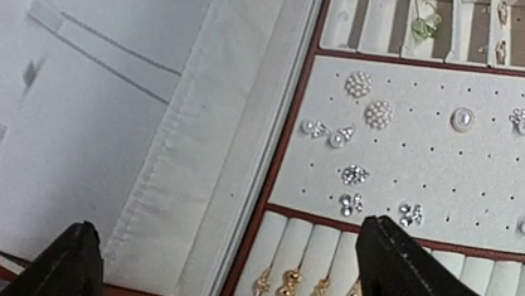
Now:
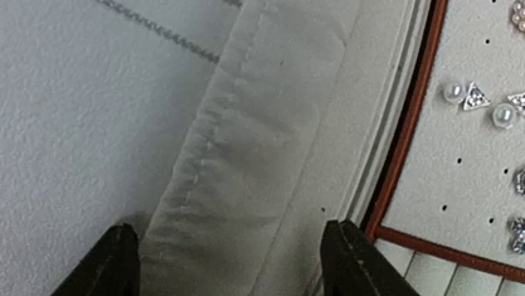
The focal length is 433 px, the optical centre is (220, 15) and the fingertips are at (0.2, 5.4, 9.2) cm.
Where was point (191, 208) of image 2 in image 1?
[153, 183]
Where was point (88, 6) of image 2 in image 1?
[105, 73]
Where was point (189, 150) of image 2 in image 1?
[153, 150]
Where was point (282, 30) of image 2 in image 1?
[204, 89]
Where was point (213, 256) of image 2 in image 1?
[167, 215]
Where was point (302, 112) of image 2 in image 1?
[219, 136]
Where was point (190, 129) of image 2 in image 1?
[154, 139]
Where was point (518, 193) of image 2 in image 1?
[345, 182]
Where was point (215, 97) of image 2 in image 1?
[167, 123]
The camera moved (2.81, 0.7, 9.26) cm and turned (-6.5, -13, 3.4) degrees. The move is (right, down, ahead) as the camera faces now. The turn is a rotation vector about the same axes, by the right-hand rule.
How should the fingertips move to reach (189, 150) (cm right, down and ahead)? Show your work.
Match in image 1: (153, 150)
Lens distortion: small
Without the rotation = (153, 150) rotated by (6.5, 13, -3.4) degrees = (259, 98)
Shift in x = 259 − 189 = 70 px
Pixels from centre = 259 − 220 = 39 px
Depth = (focal length × move right − pixels from centre × move ahead) ÷ shift = (433 × 2.81 − 39 × 9.26) ÷ 70 = (1216.73 − 361.14) ÷ 70 = 855.59 ÷ 70 = 12.2 cm
Right of the camera ≈ -0.9 cm
Down from the camera ≈ 4.0 cm
Offset = (right, down, depth) − fingertips = (-0.9, 4.0, 12.2) − (0.2, 5.4, 9.2) = (-1.1, -1.4, 3.0) cm
If I closed now, would that point be between the fingertips? no
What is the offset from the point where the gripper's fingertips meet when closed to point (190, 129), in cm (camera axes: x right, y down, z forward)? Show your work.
Match in image 1: (154, 139)
Lens distortion: small
Without the rotation = (154, 139) rotated by (6.5, 13, -3.4) degrees = (259, 87)
Shift in x = 259 − 190 = 69 px
Pixels from centre = 259 − 220 = 39 px
Depth = (focal length × move right − pixels from centre × move ahead) ÷ shift = (433 × 2.81 − 39 × 9.26) ÷ 69 = (1216.73 − 361.14) ÷ 69 = 855.59 ÷ 69 = 12.4 cm
Right of the camera = (x − centre x) × depth ÷ focal length = (190 − 220) × 12.4 ÷ 433 = -0.9 cm
Down from the camera = (y − centre y) × depth ÷ focal length = (129 − 15) × 12.4 ÷ 433 = 3.3 cm
Offset = (right, down, depth) − fingertips = (-0.9, 3.3, 12.4) − (0.2, 5.4, 9.2) = (-1.1, -2.1, 3.2) cm
If I closed now, would that point be between the fingertips? no
